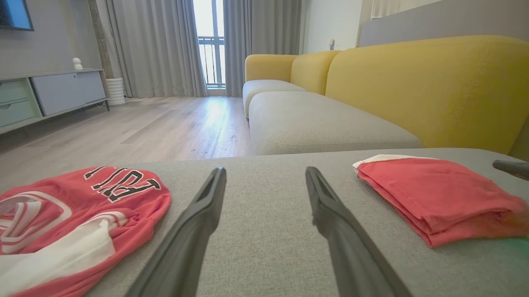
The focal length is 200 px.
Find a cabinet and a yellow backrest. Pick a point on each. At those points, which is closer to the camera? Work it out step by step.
Cabinet: pixel (68, 88), depth ≈ 186.4 cm
Yellow backrest: pixel (413, 82), depth ≈ 78.1 cm
Depths: 78.1 < 186.4
Closer to the camera: yellow backrest
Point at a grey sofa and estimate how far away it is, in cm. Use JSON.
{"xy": [313, 124], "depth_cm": 72.9}
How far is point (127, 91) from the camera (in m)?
3.38
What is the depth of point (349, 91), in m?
1.27
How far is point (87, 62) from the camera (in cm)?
254.9
